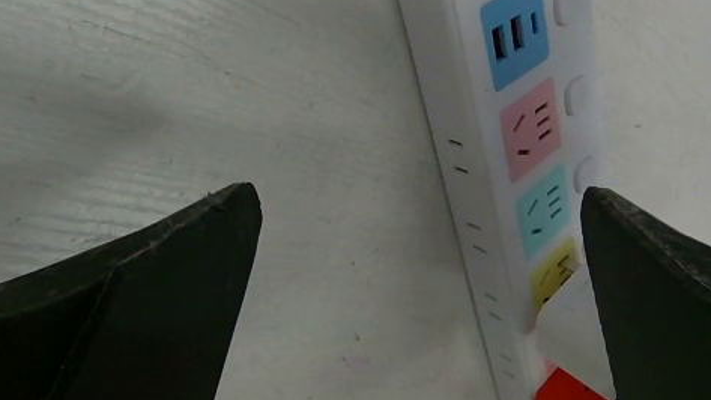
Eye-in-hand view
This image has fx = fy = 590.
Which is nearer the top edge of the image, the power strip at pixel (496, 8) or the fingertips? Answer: The power strip at pixel (496, 8).
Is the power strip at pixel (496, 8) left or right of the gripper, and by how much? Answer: Right by 2.5 cm.
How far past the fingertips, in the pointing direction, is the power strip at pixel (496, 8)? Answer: 8.4 cm.
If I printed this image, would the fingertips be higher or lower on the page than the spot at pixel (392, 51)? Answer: Lower.
